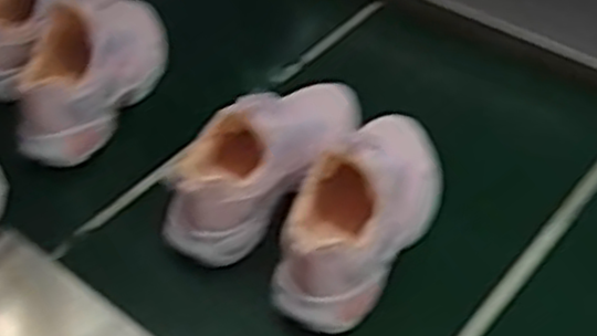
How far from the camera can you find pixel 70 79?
0.771m

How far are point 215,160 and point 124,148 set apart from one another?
5.20 inches

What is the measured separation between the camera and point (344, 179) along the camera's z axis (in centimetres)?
67.5

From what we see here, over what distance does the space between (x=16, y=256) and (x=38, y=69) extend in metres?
0.212

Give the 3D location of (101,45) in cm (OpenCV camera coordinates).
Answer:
(-18.7, -11.6, 78.8)

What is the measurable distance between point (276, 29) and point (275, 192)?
308mm

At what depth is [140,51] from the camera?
84.7cm

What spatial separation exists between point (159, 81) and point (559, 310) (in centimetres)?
45.0

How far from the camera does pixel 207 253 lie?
0.688 meters

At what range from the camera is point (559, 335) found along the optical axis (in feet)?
2.051

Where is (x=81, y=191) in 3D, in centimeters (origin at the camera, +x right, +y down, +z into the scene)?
(-19.8, 2.2, 75.9)

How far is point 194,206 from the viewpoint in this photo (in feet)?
2.184

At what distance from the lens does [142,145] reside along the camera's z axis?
802 mm

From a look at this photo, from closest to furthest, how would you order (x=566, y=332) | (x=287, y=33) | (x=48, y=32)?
(x=566, y=332) → (x=48, y=32) → (x=287, y=33)

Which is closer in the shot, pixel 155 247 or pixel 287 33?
pixel 155 247

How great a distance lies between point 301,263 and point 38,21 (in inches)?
14.58

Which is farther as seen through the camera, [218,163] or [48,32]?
[48,32]

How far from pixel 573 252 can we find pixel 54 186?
1.484 feet

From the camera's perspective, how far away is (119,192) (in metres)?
0.757

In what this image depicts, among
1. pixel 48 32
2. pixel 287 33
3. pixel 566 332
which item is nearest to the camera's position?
pixel 566 332

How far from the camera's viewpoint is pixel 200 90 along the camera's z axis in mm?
840

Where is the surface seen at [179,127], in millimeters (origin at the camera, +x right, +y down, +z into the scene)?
(-116, -39, 817)
